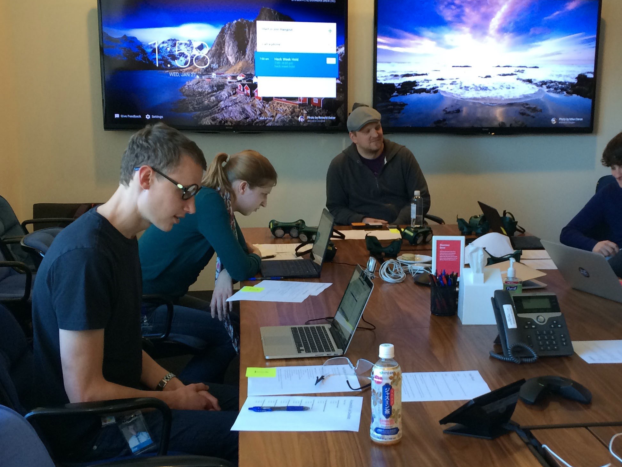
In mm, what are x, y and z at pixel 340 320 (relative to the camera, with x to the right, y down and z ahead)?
(89, 260, 2327)

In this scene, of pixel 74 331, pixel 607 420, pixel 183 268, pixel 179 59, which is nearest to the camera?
pixel 607 420

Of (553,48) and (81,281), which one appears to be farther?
(553,48)

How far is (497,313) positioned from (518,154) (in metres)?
3.95

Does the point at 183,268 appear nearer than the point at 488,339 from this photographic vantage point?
No

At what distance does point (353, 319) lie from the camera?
2134mm

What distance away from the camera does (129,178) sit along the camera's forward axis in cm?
222

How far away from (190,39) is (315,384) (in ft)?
12.4

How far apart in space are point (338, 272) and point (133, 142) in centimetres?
123

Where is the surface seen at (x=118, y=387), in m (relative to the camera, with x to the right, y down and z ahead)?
(-0.50, 0.40, 2.10)

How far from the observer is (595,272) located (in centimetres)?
273

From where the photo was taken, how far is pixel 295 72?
5.33m

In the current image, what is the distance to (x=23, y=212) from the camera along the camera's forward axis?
5.42 meters

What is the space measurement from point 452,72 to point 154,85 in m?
2.06

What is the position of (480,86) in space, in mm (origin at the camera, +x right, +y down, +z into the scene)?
(1227, -1066, 5562)

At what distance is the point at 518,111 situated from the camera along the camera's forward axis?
18.4 feet

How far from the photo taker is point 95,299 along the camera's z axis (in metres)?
2.03

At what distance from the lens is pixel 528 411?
1.69m

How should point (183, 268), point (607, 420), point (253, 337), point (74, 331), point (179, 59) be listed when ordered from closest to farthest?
point (607, 420) < point (74, 331) < point (253, 337) < point (183, 268) < point (179, 59)

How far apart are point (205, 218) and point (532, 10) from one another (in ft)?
11.4

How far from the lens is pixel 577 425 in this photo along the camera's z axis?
63.1 inches

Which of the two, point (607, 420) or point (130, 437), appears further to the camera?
point (130, 437)

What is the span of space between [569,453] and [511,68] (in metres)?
4.50
